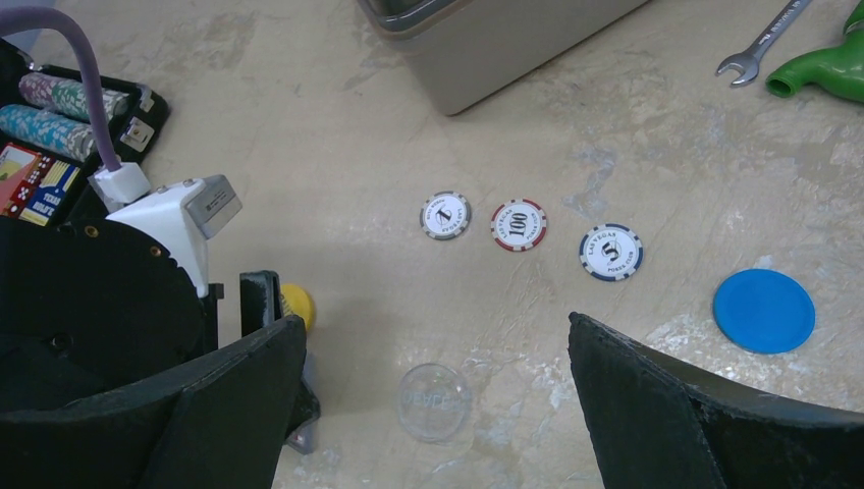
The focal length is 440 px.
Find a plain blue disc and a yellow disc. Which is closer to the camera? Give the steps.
Plain blue disc: at (763, 305), depth ≈ 25.7 cm
Yellow disc: at (298, 301), depth ≈ 34.9 cm
Comparison: 25.7 < 34.9
Answer: plain blue disc
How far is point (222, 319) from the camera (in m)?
0.37
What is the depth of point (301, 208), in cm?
38.5
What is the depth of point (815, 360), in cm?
24.5
